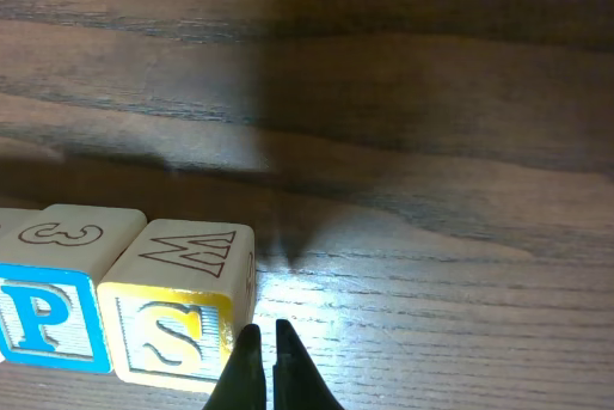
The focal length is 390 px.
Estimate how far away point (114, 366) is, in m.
0.095
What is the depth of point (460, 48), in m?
0.080
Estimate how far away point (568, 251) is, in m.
0.094
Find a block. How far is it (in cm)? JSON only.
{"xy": [178, 288], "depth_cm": 8.1}
